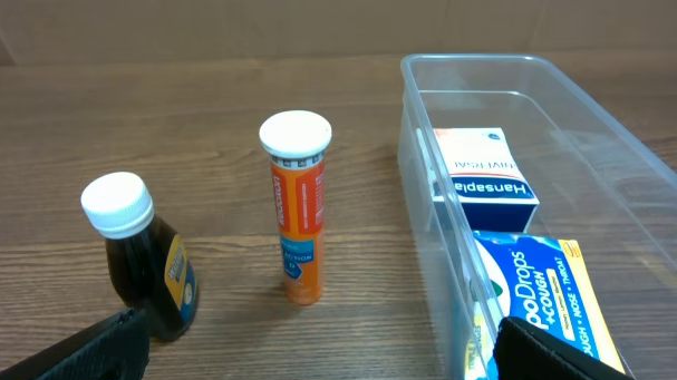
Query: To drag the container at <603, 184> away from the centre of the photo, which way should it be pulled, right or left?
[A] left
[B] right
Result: B
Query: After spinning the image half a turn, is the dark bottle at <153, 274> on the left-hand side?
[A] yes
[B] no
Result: B
